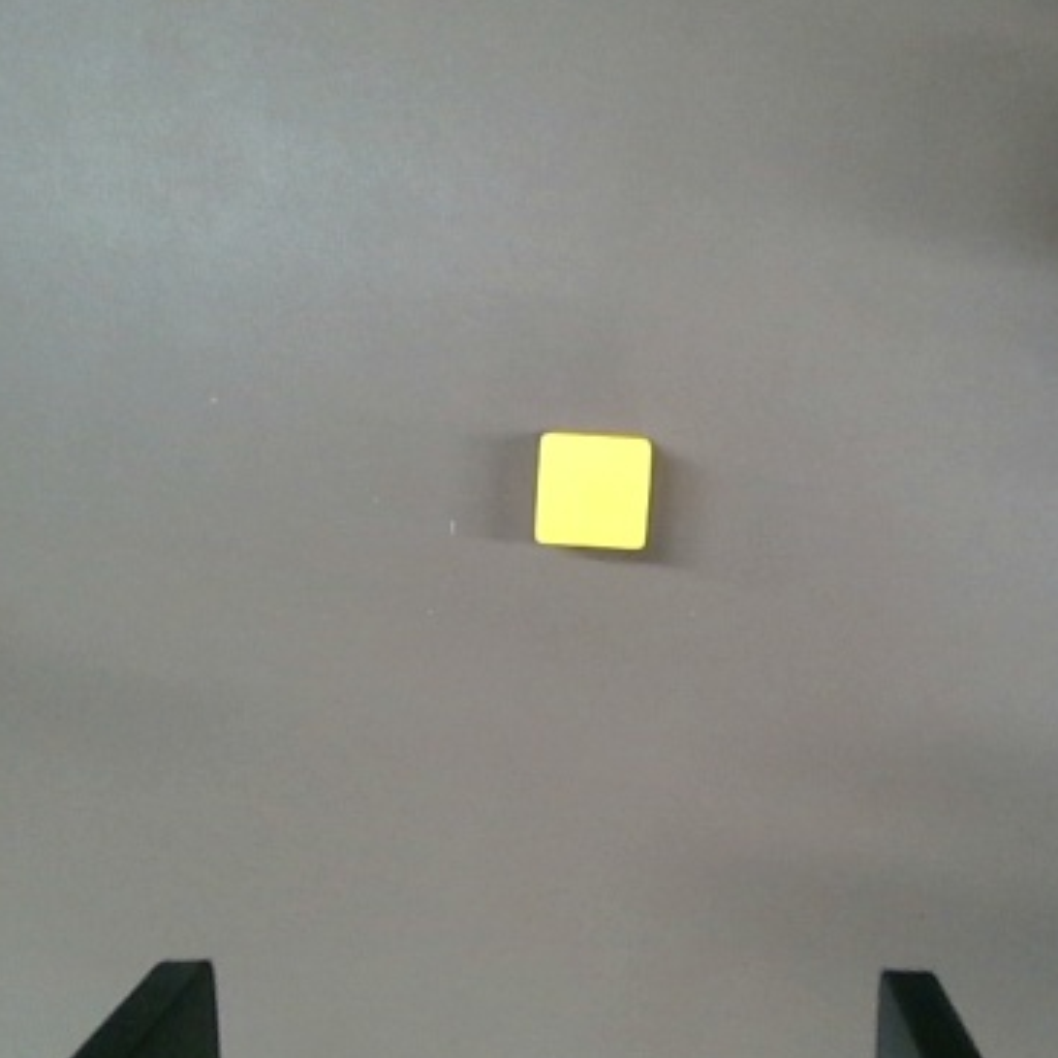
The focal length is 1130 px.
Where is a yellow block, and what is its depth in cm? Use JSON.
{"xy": [597, 475], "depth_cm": 50.4}
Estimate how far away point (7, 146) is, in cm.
52.6
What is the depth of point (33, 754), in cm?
57.1
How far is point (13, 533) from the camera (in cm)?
55.4
